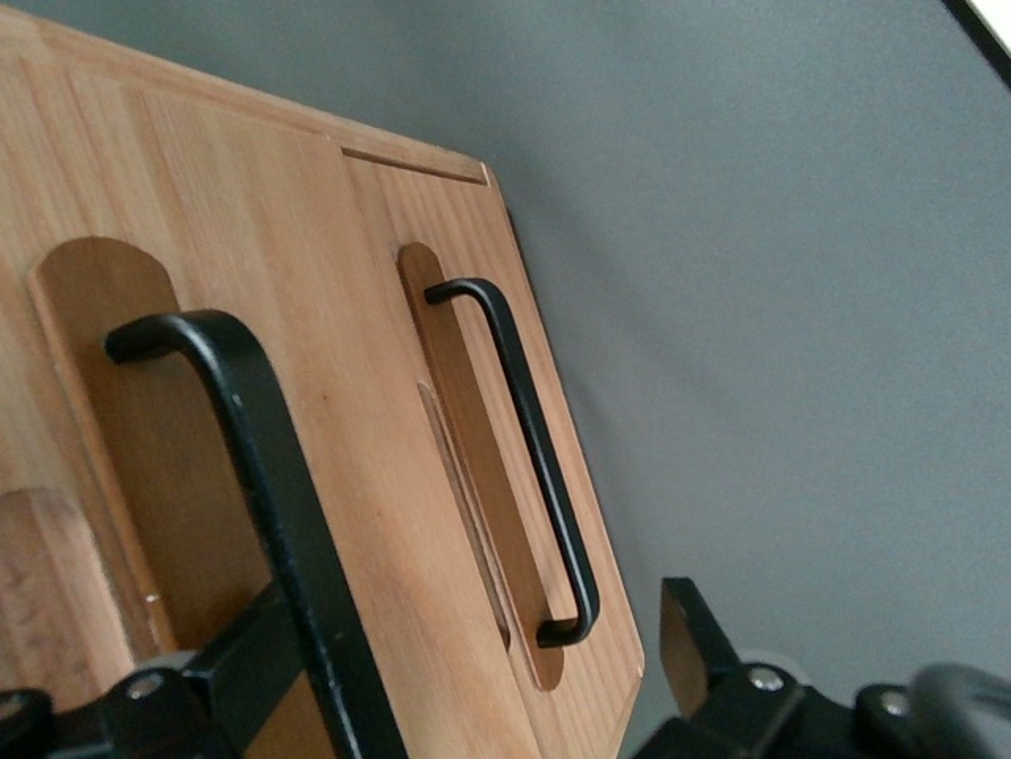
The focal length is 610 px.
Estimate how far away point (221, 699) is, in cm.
10.4
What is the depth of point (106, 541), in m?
0.12
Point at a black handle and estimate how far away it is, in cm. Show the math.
Location: (229, 362)
Endpoints: (164, 315), (391, 709)
Size in the image = √((391 - 164)² + (709 - 315)²) = 455 px
Actual size ≈ 8.6 cm
Distance = focal length × actual size / size in the image = 610 × 8.6 / 455 = 11.5 cm
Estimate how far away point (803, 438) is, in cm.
34.1
